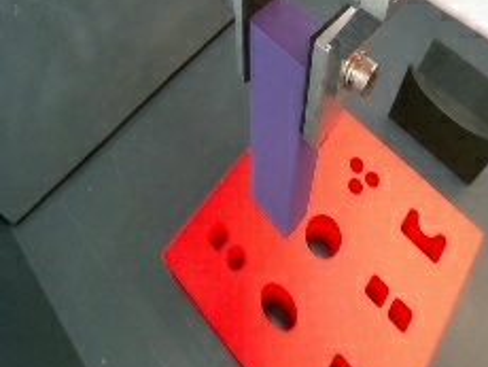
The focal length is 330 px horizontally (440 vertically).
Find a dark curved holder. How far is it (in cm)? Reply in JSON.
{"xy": [467, 134], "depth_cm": 37.3}
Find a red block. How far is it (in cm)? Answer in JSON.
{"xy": [340, 321], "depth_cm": 29.7}
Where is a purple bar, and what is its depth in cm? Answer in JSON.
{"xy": [281, 162], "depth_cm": 17.3}
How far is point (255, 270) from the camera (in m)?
0.314
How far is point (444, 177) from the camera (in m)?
0.412
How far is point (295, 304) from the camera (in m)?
0.302
